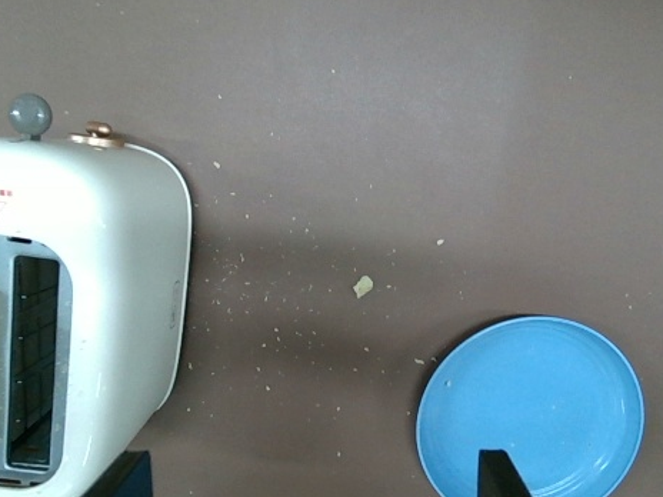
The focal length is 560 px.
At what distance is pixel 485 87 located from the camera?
1.469 ft

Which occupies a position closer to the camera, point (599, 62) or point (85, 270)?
point (85, 270)

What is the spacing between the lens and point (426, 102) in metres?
0.45

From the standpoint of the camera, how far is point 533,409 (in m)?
0.49

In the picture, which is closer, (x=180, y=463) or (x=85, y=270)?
(x=85, y=270)

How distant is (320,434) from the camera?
49.8cm

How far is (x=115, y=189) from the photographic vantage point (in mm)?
326

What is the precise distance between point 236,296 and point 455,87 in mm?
252

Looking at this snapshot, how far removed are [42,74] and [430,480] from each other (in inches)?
18.37

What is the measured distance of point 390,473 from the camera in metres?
0.50

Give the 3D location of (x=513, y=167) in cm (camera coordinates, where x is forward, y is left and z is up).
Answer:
(45.8, -15.2, 6.7)

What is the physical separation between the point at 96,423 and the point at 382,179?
275 millimetres

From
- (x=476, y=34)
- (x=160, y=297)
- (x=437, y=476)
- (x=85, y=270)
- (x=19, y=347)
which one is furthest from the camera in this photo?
(x=437, y=476)

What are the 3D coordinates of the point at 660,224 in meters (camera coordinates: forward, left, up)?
(0.464, -0.283, 0.020)

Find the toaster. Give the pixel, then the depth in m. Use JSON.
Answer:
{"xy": [40, 319], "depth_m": 0.350}

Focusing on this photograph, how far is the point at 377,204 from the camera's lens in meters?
0.46

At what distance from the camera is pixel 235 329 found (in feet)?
1.58

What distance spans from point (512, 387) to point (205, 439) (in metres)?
0.28
